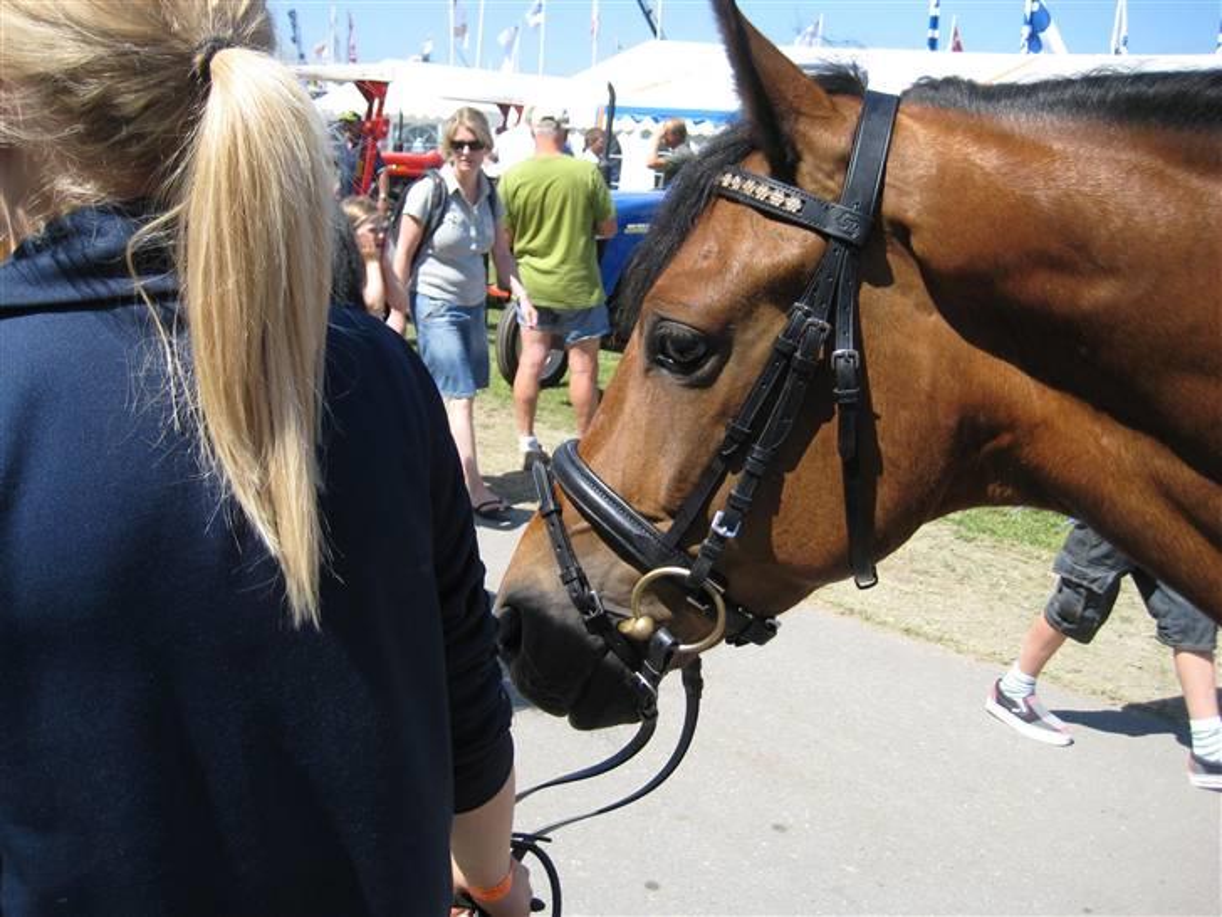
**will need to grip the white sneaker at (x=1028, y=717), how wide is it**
10 centimeters

